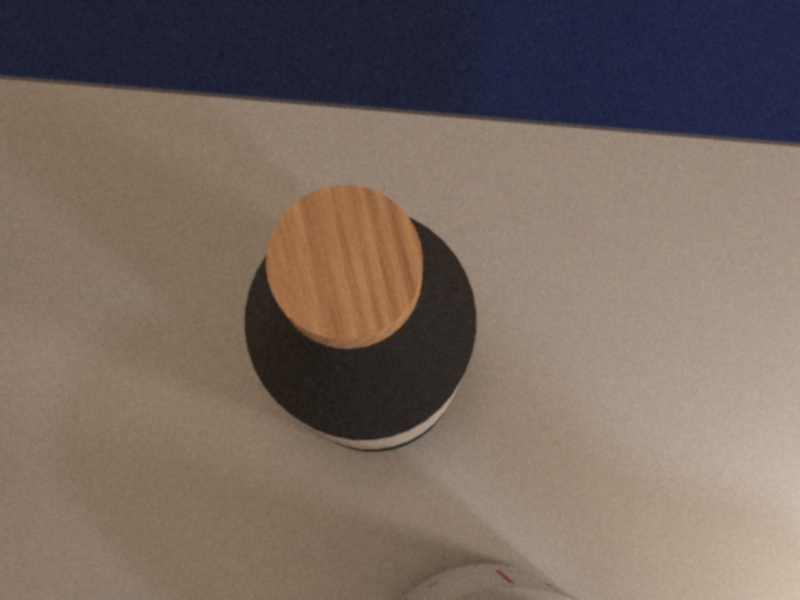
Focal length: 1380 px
How far into the scene is the bottle near <359, 319>, counting from the camera? Give it in inches. 10.4 in
Estimate the extra distance from the camera to the point at <18, 431> compared with the point at <443, 398>. Give it in inches. 5.5 in
How far from the point at <777, 34> is the bottle near <359, 319>? Give it in inches. 40.4 in
Which one is deeper in the image, the point at <612, 491> or the point at <291, 213>? the point at <612, 491>
Estimate depth: the point at <441, 578>. Give it in inches. 17.8 in
I need to know: is the point at <777, 34> nearer the camera than the point at <336, 406> is? no
